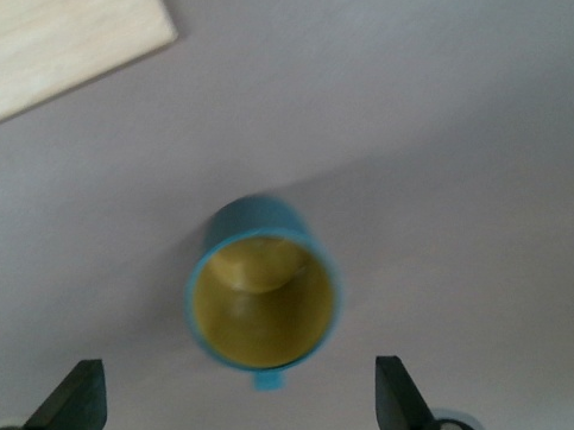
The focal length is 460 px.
- does the cup at column 262, row 303 fall within 120 millimetres of gripper tips
(Y/N)
- N
